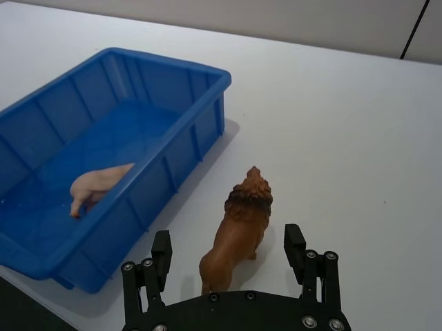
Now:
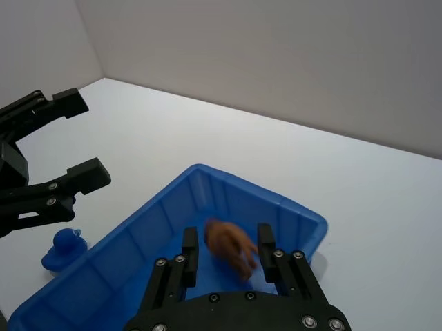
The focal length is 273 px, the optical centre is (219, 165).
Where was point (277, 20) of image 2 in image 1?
out of view
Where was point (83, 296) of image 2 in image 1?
out of view
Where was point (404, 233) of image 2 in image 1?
[305, 101]
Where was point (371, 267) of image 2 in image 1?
[276, 125]
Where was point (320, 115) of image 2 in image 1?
[239, 19]
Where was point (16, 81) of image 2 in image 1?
out of view
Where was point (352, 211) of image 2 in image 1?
[264, 90]
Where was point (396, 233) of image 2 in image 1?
[299, 101]
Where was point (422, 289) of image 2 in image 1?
[314, 135]
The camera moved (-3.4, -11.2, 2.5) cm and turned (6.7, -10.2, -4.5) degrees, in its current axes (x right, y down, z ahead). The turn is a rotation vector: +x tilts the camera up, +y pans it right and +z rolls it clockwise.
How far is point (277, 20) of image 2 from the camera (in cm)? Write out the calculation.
Match in image 1: out of view, so can't triangulate
Depth by eye ≈ 42.8 cm
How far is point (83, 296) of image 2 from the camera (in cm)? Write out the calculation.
Match in image 1: out of view, so can't triangulate
Depth by eye ≈ 26.9 cm
